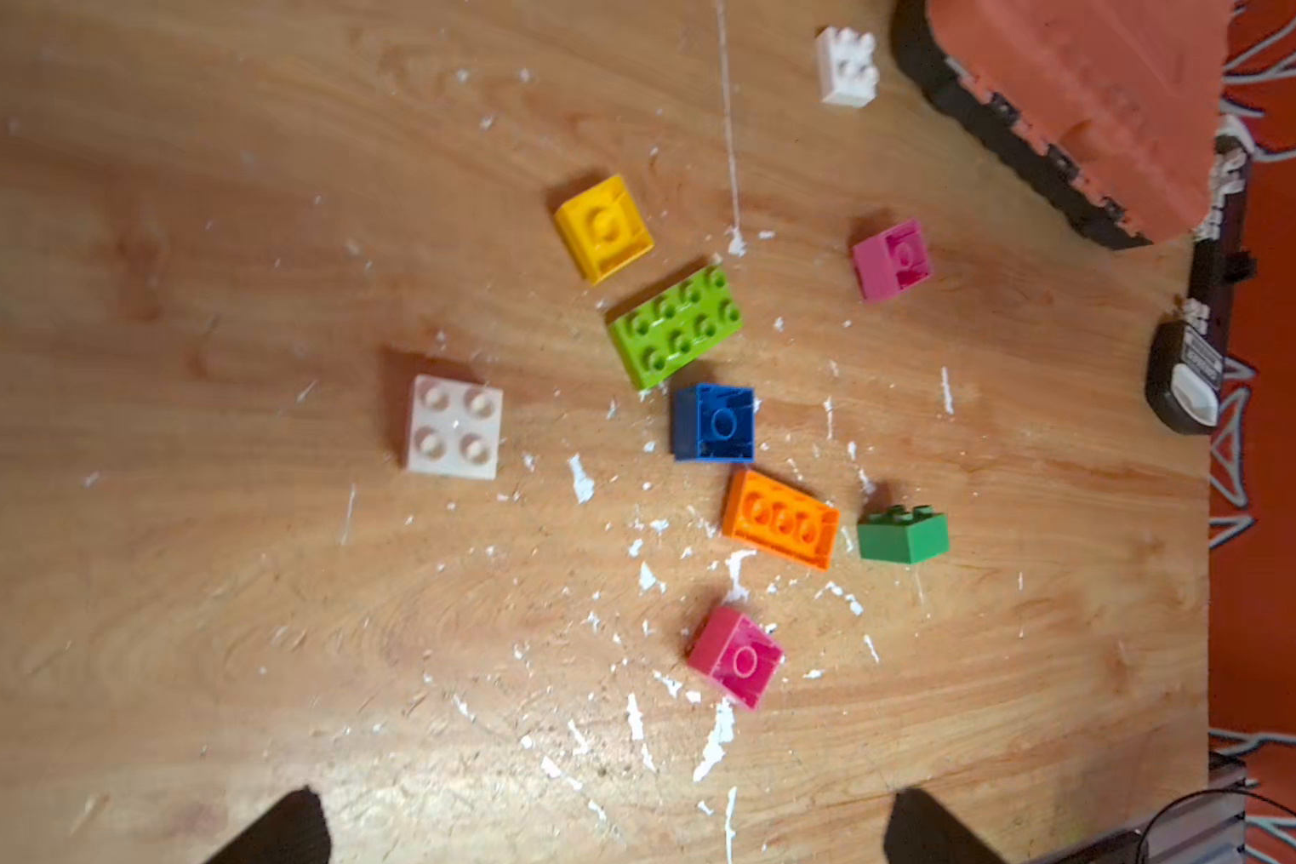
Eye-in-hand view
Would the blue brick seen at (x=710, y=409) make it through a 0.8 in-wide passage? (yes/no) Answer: no
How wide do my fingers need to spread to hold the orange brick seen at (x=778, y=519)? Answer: roughly 1.3 in
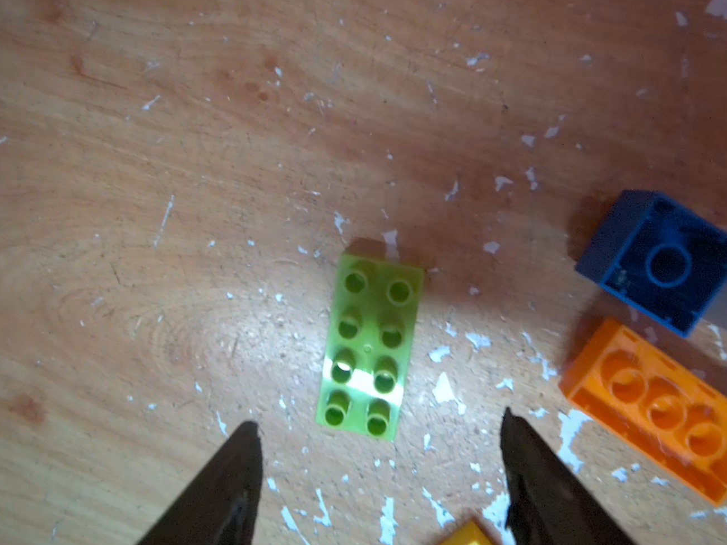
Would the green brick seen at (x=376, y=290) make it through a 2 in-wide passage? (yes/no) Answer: yes
